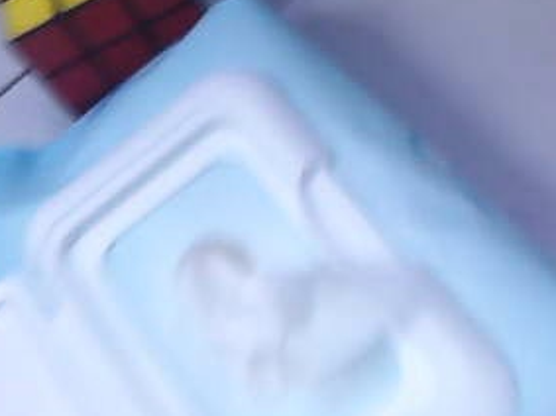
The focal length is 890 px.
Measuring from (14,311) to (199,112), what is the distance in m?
0.071

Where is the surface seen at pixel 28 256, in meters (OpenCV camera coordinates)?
(-0.066, 0.013, 0.233)

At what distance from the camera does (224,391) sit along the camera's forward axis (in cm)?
20.6

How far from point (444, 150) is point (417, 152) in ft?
0.156

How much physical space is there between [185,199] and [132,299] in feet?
0.096

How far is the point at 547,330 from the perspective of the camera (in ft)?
0.637

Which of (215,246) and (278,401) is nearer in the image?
(278,401)

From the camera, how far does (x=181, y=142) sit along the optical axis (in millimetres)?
235

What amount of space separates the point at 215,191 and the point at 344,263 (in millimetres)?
40

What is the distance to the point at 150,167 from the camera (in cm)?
23.5

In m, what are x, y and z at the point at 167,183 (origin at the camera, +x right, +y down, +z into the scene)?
(-0.029, -0.006, 0.232)

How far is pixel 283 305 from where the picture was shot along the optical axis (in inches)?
8.28

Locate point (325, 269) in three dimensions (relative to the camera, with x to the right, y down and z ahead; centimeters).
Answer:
(1.1, 1.5, 21.1)

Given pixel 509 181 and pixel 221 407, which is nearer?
pixel 221 407

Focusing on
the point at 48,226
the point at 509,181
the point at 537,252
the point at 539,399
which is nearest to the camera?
the point at 539,399

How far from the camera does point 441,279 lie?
204 millimetres

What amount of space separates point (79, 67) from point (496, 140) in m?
0.132

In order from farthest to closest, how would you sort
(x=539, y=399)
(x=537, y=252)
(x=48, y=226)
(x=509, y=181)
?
(x=509, y=181) > (x=48, y=226) > (x=537, y=252) > (x=539, y=399)

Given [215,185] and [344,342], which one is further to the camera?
[215,185]

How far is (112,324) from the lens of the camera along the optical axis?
219mm

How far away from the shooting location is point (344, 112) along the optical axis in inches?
9.16

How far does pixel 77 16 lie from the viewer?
27.3 cm

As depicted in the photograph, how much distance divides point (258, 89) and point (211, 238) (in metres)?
0.042
